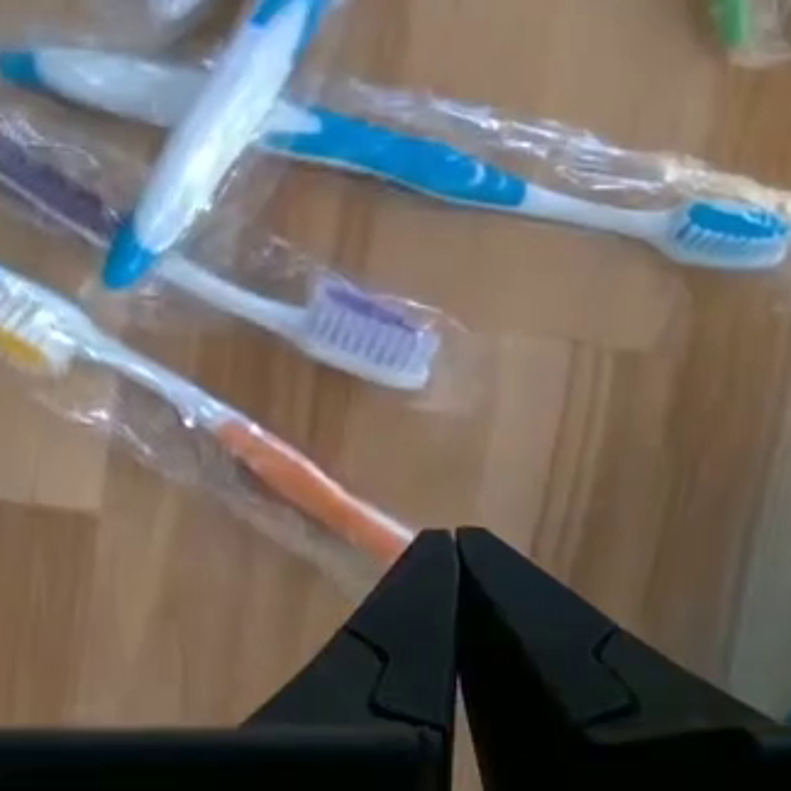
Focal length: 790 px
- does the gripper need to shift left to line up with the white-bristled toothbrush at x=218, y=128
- yes
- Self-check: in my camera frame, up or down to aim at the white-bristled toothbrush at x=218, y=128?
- Camera frame says up.
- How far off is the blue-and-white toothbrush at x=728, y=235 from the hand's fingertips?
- roughly 12.4 cm
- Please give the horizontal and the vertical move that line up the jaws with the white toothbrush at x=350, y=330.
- That's 2.0 cm left and 1.2 cm up.
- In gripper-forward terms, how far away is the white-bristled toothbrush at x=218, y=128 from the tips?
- 8.1 cm from the fingertips.
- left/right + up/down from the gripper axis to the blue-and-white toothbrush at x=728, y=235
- Move the gripper 7.1 cm right and 3.1 cm up.
